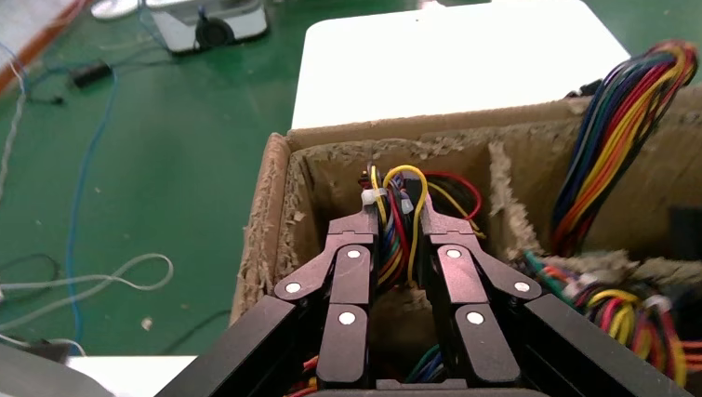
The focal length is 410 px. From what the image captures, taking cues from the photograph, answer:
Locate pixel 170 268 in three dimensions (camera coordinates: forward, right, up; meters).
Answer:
(1.446, -0.632, -0.245)

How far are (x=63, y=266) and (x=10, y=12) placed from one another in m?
2.083

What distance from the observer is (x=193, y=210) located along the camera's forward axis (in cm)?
161.4

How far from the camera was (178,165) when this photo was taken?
180.0 centimetres

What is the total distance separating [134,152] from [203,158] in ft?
1.184

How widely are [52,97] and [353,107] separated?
7.873 ft

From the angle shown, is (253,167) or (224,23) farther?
(224,23)

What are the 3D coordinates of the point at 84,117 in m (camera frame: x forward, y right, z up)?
(2.141, -1.377, 0.418)

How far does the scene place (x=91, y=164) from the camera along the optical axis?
189.2cm

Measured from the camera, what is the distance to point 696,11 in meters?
2.008

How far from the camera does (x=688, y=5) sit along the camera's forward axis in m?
2.057

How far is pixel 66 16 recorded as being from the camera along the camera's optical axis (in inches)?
117.83

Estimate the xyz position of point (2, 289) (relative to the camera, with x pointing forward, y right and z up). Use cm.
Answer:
(149.9, -125.1, -32.8)

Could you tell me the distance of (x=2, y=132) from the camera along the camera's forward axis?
2.176 meters

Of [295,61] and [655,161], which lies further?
[295,61]

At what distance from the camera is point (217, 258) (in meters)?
1.451

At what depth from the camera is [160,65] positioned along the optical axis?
2379 millimetres

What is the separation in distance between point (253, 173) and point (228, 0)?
1130 mm

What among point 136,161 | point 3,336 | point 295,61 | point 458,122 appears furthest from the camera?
point 295,61

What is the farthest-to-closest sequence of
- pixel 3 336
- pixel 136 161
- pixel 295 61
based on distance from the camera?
pixel 295 61 → pixel 136 161 → pixel 3 336

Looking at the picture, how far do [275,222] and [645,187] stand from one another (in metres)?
0.204

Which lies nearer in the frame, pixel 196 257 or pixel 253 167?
pixel 196 257

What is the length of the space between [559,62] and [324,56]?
412 millimetres
